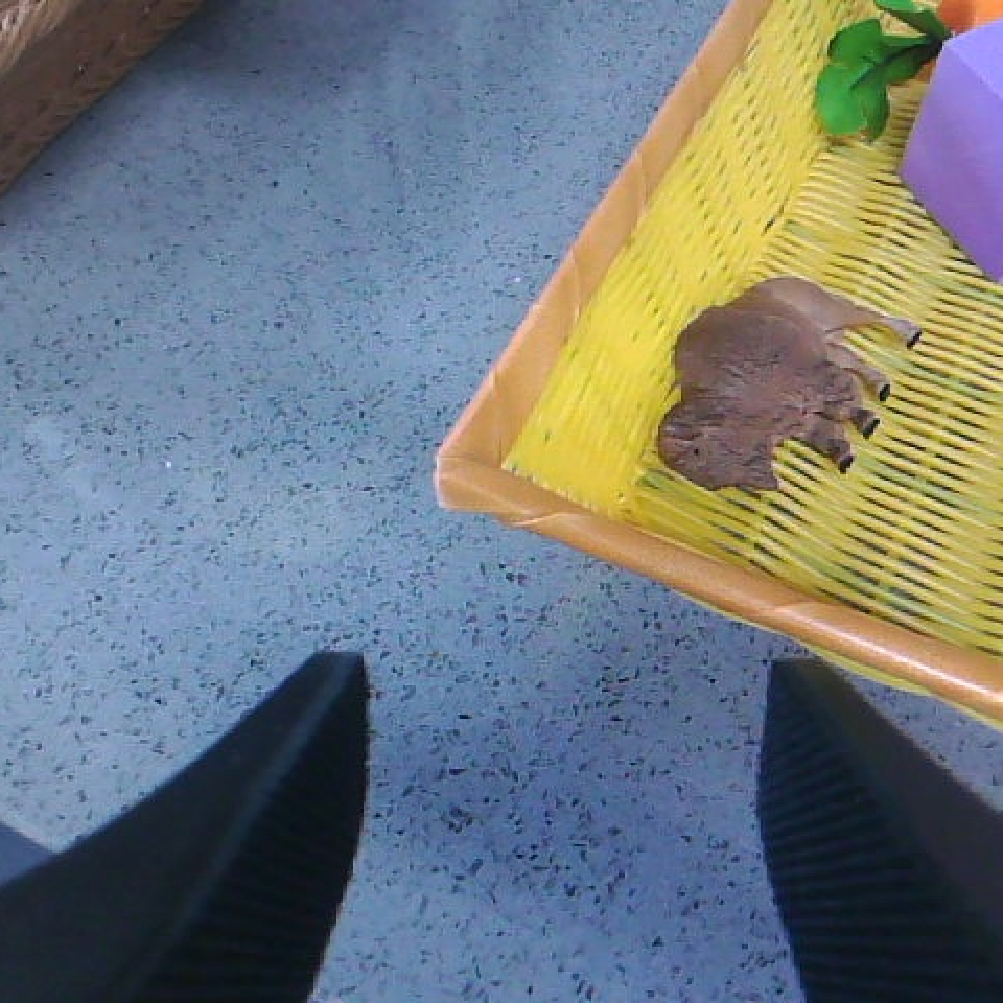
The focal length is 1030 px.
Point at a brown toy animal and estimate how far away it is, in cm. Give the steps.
Pixel: (767, 366)
Opposite edges: (676, 351), (872, 430)
Apparent span = √((872 - 676)² + (430 - 351)²) = 211 px
Real span ≈ 6.0 cm
Distance = focal length × real span / apparent span = 1030 × 6.0 / 211 = 29.3 cm
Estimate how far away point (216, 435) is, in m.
0.33
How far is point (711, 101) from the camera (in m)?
0.30
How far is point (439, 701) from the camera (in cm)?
27.8
